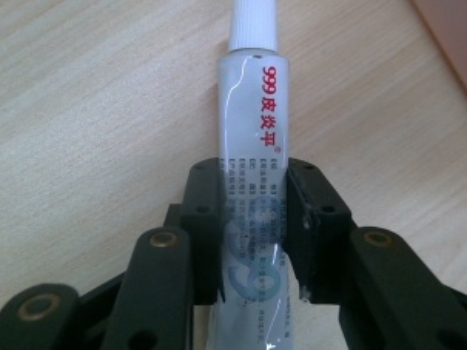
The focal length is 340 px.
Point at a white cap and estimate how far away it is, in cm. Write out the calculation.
Position in the image: (253, 19)
Edge pixels: (231, 21), (276, 21)
Size in the image = 276 − 231 = 45 px
Physical size ≈ 1.3 cm
Distance from the camera = focal length × physical size / size in the image = 340 × 1.3 / 45 = 9.8 cm
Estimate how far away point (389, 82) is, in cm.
12.8
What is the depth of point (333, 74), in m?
0.12
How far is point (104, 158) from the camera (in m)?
0.11
